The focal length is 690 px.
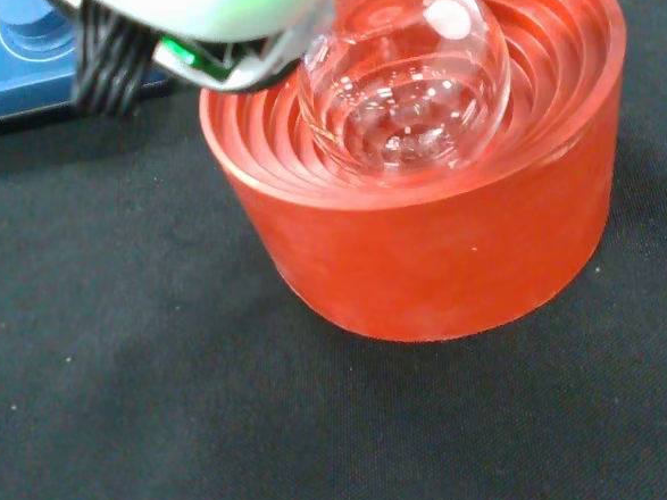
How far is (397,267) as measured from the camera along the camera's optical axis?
143mm

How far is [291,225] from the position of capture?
0.14 meters

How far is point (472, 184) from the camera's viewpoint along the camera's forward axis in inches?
5.00

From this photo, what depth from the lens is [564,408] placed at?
0.15m

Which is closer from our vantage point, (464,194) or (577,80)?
(464,194)

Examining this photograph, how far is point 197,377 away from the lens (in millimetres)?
175

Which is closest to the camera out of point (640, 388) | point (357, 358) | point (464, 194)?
point (464, 194)

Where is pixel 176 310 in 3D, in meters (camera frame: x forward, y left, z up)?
(0.190, 0.043, -0.017)

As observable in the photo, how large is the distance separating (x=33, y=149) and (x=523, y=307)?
183 mm

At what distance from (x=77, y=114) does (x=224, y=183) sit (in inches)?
3.09

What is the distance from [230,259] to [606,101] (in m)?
0.11

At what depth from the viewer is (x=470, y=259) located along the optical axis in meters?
0.14

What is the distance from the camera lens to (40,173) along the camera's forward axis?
0.792ft

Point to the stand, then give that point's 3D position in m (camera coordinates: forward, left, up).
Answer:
[445, 255], at (0.139, -0.023, -0.001)

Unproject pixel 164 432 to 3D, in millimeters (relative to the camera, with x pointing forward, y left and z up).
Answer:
(168, 40, -44)

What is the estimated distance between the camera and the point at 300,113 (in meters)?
0.18

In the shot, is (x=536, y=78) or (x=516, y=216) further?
(x=536, y=78)

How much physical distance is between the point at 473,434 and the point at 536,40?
9.3cm
